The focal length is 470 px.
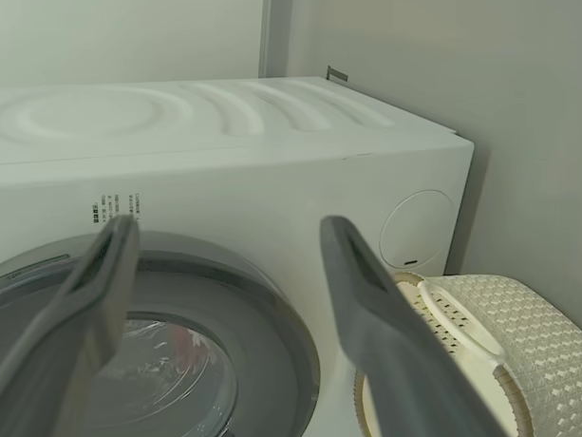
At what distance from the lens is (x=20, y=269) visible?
363 millimetres

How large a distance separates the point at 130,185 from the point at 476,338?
316 millimetres

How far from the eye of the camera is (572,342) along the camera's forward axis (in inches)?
16.81

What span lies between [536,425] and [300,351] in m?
0.210

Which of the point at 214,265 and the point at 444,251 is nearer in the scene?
the point at 214,265

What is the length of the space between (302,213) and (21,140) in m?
0.287

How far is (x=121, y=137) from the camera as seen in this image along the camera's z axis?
0.443 m

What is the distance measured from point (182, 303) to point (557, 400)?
0.973ft

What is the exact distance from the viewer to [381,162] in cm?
47.4

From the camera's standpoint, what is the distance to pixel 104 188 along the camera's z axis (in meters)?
0.384

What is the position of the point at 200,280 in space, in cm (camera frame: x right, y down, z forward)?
(-7.7, 5.3, 39.6)

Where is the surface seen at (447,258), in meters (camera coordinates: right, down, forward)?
(0.174, 0.045, 0.568)

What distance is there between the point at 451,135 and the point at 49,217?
40.6 centimetres

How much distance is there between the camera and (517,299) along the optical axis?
460 millimetres

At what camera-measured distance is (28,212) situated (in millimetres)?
367

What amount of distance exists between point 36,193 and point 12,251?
5.8 cm

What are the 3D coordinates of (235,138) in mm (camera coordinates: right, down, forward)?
(-55, -81, 465)

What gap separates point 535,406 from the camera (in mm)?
371

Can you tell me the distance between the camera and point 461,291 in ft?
1.516
